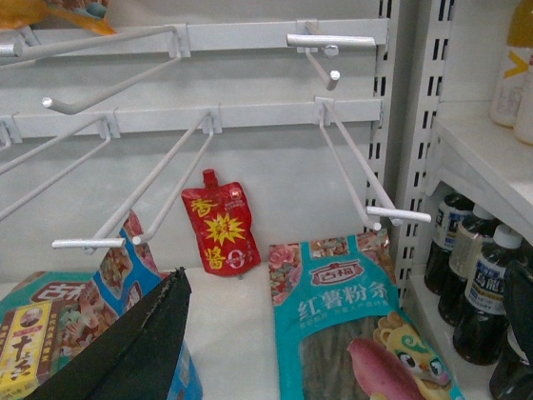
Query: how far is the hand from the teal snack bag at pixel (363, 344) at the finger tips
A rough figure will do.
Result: 373 millimetres away.
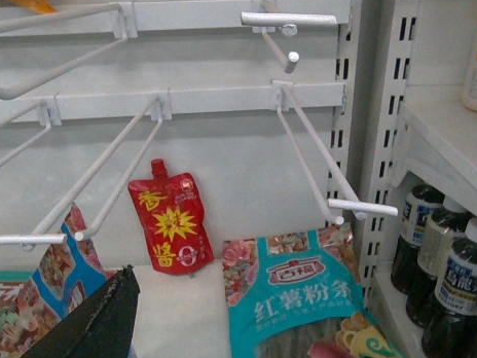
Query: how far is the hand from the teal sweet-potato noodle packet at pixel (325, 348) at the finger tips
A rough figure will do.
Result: 374 millimetres away.
